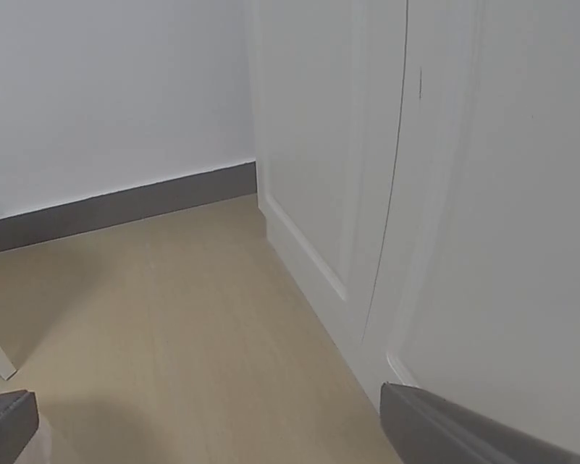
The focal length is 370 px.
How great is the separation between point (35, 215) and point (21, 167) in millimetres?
130

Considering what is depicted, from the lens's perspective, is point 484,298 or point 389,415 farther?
point 484,298

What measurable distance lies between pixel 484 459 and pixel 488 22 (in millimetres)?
240

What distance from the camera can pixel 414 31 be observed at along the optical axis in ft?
0.875

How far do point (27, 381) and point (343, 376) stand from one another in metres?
0.514

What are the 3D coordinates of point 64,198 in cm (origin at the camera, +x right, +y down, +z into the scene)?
(-53.5, -7.7, 78.6)

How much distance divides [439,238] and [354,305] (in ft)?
0.656

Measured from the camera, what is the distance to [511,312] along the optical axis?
10.00 inches

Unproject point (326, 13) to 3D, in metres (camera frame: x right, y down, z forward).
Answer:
(0.047, -0.226, 0.361)

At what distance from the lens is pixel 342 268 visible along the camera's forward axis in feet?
1.624

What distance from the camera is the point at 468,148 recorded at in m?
0.259

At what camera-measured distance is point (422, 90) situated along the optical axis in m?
0.282

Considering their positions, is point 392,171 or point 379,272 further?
point 379,272

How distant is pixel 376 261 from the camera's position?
1.358 ft

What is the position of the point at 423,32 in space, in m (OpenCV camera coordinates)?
(0.106, -0.146, 0.260)

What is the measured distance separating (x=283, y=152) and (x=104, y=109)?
0.439 metres

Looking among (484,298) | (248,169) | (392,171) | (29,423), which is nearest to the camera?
(29,423)

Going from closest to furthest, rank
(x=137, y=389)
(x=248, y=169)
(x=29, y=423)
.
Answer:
1. (x=29, y=423)
2. (x=137, y=389)
3. (x=248, y=169)

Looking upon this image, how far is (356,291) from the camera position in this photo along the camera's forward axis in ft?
1.553

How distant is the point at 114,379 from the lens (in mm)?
531

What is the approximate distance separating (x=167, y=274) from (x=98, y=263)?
17.7cm

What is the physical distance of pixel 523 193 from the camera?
226 millimetres

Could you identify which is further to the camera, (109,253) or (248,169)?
(248,169)
